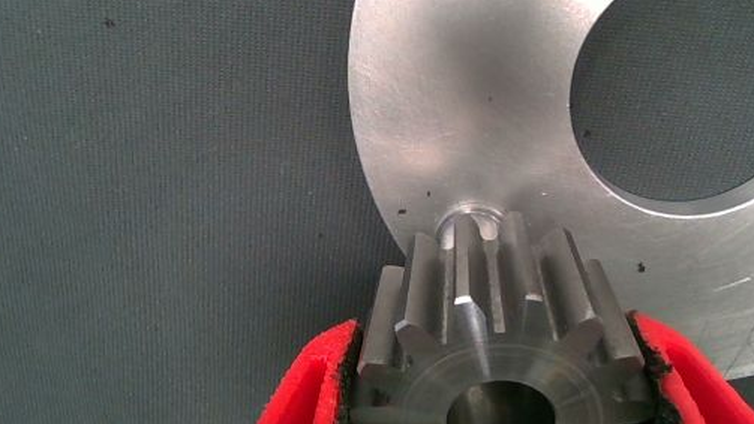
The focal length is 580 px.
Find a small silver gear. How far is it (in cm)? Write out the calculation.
Position in the image: (498, 403)
Edge pixels: (361, 352), (648, 388)
Size in the image = √((648 − 361)² + (388 − 352)²) = 289 px
True size ≈ 4.0 cm
Depth = focal length × true size ÷ size in the image = 580 × 4.0 ÷ 289 = 8.0 cm
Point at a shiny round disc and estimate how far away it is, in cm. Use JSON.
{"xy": [465, 53], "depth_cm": 10.9}
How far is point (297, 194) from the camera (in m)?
0.13
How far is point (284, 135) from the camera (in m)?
0.12
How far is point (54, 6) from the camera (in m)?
0.12
